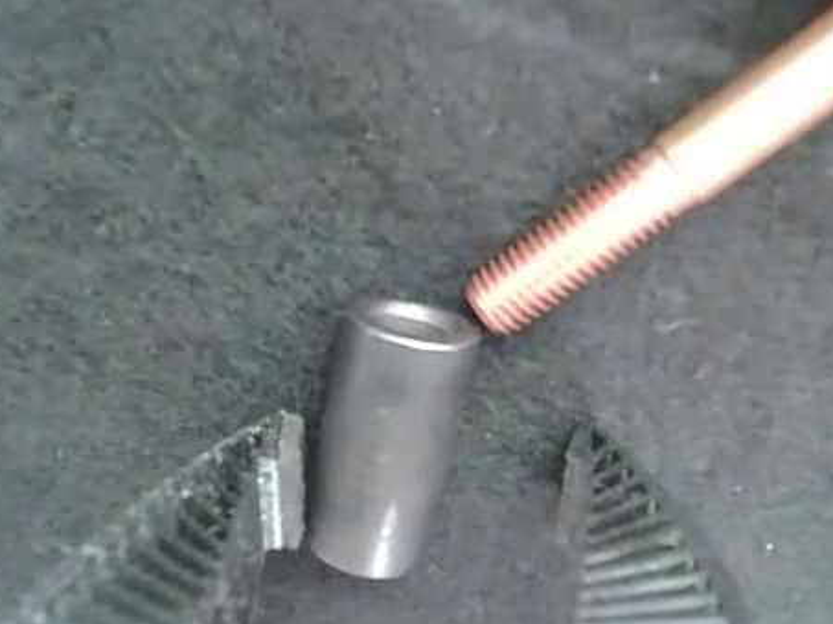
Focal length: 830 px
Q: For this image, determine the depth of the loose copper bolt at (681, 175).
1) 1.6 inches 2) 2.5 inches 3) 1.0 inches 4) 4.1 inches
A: 4
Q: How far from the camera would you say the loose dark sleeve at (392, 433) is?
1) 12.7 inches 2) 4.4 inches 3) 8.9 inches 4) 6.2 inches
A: 2
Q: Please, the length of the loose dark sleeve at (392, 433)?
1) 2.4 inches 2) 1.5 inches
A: 2
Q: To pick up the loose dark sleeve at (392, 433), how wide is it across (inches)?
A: 0.7 inches
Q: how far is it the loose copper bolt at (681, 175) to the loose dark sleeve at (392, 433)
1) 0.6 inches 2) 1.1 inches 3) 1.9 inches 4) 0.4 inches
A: 3
